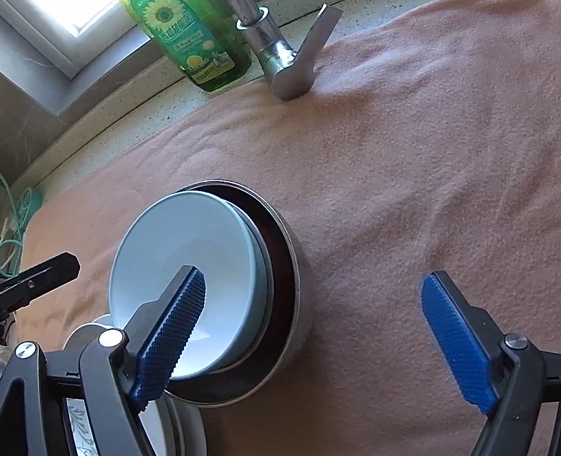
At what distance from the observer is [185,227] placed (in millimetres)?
195

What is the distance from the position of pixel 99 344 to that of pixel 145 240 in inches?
5.34

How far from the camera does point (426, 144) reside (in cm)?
22.8

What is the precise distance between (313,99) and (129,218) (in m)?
0.245

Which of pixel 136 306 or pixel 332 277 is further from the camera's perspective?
pixel 332 277

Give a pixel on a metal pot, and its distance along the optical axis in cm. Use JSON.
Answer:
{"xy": [294, 296], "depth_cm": 16.8}

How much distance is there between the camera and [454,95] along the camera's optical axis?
22.6 centimetres

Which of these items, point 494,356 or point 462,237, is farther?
point 462,237

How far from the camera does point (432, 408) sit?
0.577ft

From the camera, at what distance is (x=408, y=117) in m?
0.241

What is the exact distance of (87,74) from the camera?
0.491 m

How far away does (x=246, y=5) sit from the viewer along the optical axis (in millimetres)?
252

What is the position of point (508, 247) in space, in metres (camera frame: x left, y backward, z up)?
(-0.152, -0.181, -0.018)

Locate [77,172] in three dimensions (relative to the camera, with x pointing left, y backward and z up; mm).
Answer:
(394, -538, 92)

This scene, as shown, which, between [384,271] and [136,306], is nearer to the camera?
[136,306]

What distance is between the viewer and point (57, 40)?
454mm

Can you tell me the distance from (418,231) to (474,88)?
133mm

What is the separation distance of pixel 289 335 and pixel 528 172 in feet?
0.646
